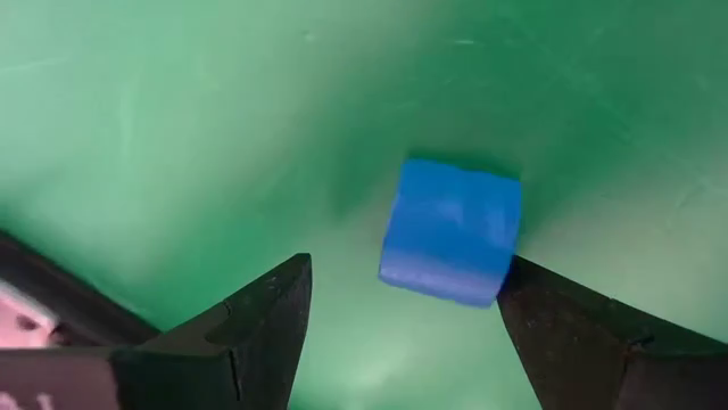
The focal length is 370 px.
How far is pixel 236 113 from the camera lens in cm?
9.5

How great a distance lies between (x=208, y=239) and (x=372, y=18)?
9.2 cm

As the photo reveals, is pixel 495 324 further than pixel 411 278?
Yes

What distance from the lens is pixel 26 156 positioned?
127 millimetres

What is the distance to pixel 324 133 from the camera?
9.2 cm

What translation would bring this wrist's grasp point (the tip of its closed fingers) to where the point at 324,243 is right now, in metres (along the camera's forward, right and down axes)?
(0.005, -0.023, -0.008)

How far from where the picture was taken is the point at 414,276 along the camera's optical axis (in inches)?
3.36

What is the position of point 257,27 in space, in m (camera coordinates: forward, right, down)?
(0.081, -0.024, -0.040)

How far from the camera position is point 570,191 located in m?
0.08

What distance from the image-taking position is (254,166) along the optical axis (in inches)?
4.10

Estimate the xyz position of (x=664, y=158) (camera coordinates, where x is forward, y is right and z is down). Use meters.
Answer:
(0.075, 0.061, -0.010)

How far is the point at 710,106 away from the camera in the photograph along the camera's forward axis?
68 mm

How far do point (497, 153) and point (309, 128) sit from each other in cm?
4.6

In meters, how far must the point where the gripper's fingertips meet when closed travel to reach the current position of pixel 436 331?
0.03

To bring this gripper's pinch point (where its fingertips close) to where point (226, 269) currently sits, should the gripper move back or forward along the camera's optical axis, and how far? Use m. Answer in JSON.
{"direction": "forward", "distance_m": 0.026}

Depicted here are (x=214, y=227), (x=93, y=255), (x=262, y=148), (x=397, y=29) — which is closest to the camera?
(x=397, y=29)

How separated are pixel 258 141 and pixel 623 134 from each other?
0.279 feet

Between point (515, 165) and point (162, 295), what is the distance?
150 millimetres

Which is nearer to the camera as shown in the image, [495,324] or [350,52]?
[350,52]

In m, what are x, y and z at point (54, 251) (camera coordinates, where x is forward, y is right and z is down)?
(0.158, -0.136, 0.018)

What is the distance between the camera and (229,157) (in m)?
0.10

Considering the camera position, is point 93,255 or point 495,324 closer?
point 495,324

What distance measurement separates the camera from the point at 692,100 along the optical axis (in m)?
0.07

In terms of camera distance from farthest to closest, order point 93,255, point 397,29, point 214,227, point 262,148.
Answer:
point 93,255 > point 214,227 > point 262,148 > point 397,29

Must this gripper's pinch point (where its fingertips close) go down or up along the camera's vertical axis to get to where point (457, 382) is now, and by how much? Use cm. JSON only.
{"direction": "down", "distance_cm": 4.7}

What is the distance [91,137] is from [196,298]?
7.3 cm

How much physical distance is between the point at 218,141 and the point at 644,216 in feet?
0.35
